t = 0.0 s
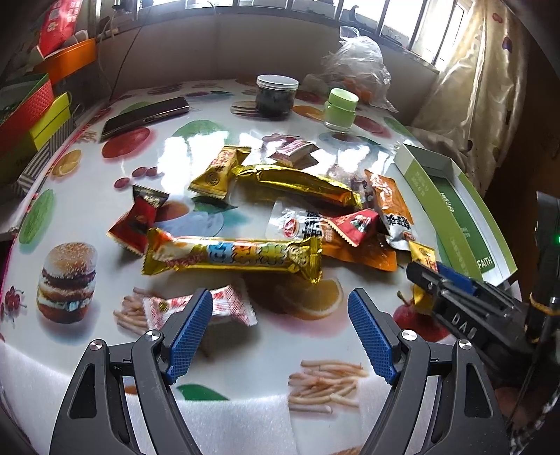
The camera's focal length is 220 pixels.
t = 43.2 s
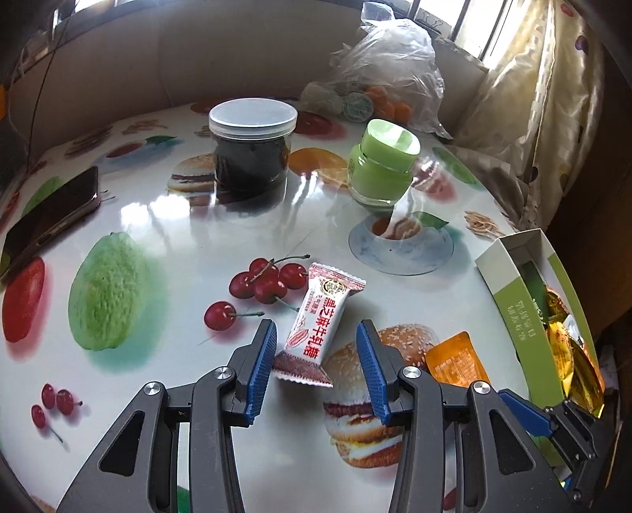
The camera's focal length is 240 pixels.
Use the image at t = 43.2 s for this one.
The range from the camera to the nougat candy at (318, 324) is 5 in.
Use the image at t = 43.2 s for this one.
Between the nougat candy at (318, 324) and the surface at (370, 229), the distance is 4 in.
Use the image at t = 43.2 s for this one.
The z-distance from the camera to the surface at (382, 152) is 6 in.
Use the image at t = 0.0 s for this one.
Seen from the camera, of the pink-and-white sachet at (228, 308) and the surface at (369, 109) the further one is the surface at (369, 109).
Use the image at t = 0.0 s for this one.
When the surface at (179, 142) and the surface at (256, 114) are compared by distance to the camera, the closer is the surface at (179, 142).
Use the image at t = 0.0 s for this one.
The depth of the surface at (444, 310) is 4 in.
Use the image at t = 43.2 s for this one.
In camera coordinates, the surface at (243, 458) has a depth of 3 in.
